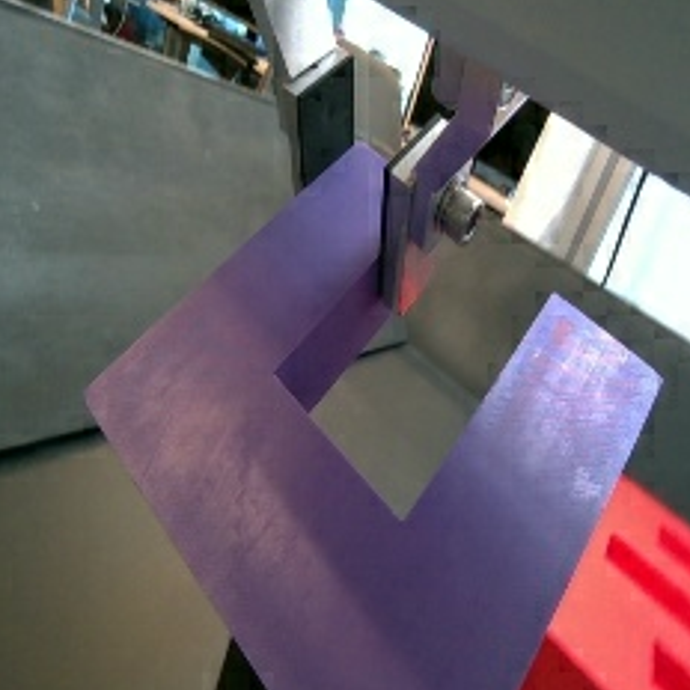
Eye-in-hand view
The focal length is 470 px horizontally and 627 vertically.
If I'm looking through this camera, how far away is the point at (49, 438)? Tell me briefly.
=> Roughly 250 millimetres.
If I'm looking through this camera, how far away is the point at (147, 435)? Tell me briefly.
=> Roughly 152 millimetres.
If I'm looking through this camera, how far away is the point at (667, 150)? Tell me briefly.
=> Roughly 84 millimetres.
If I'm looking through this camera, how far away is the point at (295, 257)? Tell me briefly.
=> Roughly 186 millimetres.
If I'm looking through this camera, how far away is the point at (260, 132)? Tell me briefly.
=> Roughly 439 millimetres.
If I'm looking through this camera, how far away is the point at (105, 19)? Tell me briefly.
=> Roughly 3589 millimetres.
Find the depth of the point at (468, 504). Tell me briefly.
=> The point at (468, 504) sits about 142 millimetres away.
